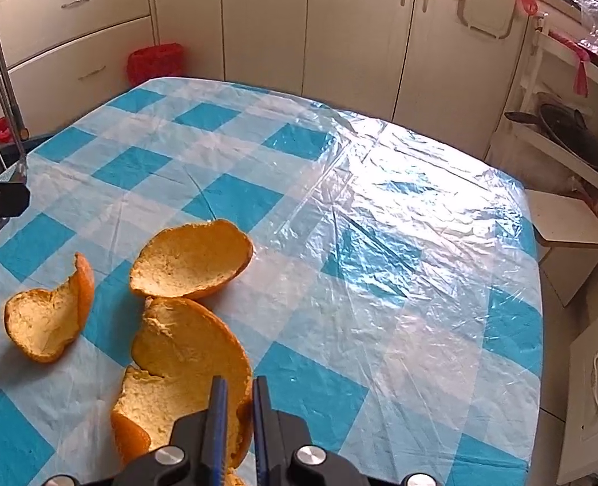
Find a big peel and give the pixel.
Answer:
[178,371]

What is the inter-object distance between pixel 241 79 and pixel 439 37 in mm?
838

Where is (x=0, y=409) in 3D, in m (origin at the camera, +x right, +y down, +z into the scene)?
(-0.155, 0.082, 0.120)

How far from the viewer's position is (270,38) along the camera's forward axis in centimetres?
123.1

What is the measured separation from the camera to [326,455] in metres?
0.073

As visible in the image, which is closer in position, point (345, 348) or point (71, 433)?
point (71, 433)

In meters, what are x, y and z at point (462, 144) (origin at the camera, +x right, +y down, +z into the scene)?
(0.607, -0.377, 1.168)

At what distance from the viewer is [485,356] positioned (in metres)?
0.181

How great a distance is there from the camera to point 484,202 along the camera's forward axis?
296 millimetres

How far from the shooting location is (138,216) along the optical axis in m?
0.238

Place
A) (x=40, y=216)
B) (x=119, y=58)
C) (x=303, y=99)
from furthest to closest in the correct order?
(x=119, y=58), (x=303, y=99), (x=40, y=216)

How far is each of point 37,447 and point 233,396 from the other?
0.105m

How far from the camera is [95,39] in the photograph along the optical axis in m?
1.097

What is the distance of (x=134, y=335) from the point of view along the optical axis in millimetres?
168

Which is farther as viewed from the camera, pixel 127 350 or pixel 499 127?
pixel 499 127

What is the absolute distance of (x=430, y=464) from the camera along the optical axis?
134mm

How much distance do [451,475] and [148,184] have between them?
286mm

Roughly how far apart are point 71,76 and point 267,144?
4.164ft
